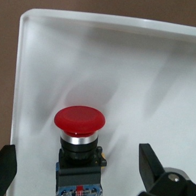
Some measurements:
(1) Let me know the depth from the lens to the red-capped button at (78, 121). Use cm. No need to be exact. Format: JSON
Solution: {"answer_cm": 16}
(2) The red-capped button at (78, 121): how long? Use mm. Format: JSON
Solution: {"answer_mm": 40}
